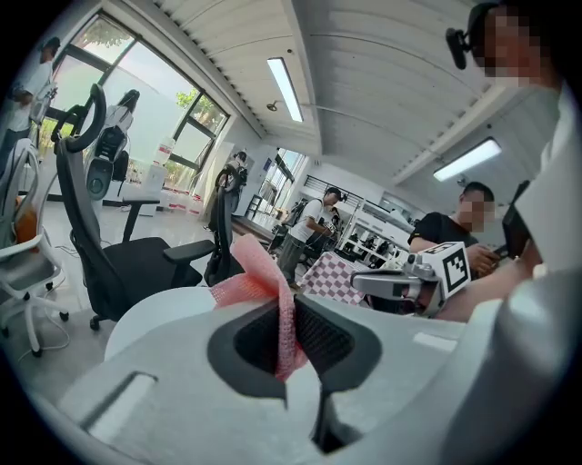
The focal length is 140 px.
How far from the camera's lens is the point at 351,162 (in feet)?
9.984

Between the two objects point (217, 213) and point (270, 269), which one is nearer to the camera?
point (270, 269)

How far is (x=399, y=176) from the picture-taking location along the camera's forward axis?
2415mm

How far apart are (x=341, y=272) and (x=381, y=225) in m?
1.996

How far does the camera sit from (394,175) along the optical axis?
267.5 centimetres

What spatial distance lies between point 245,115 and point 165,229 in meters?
3.046

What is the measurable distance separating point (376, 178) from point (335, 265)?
2.682m

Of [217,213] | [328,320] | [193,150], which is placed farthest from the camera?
[193,150]

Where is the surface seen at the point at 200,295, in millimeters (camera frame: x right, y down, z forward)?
(-278, 207, 356)

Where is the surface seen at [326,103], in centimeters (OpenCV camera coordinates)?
(57.0, -201.7, 172.7)

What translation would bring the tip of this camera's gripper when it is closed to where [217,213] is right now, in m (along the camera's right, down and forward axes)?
(-0.383, -0.131, 0.549)

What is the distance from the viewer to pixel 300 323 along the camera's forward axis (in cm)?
9.0

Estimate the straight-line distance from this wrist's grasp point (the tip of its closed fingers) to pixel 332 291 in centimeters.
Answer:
157.1

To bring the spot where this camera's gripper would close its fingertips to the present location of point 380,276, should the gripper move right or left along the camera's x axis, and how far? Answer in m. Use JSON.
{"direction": "right", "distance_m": 0.127}

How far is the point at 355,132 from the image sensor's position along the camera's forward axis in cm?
211.0

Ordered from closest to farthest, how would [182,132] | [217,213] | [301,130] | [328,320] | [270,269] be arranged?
1. [328,320]
2. [270,269]
3. [217,213]
4. [182,132]
5. [301,130]

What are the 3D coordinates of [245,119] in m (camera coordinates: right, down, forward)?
(-1.124, -2.713, 2.784)

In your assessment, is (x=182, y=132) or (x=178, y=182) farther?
(x=178, y=182)

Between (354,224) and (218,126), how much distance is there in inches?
149.01

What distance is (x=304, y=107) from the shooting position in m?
2.023

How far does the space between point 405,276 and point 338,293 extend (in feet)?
4.775

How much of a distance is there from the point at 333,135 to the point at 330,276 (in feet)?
8.996

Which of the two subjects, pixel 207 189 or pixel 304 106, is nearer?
pixel 304 106

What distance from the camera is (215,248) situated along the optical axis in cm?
57.9

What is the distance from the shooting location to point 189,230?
2.122 meters

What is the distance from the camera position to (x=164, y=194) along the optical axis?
191.1 centimetres

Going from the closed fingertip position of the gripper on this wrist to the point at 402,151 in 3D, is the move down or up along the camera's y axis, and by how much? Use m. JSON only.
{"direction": "up", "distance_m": 1.452}
